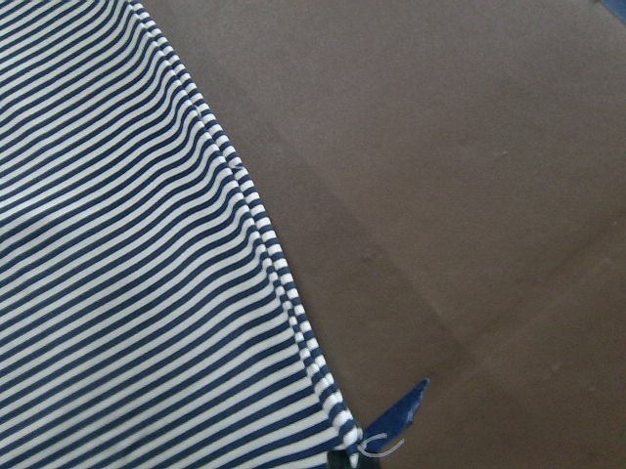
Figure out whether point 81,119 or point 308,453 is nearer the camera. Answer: point 308,453
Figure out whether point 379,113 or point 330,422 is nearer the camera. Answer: point 330,422
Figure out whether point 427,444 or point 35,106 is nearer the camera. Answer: point 427,444
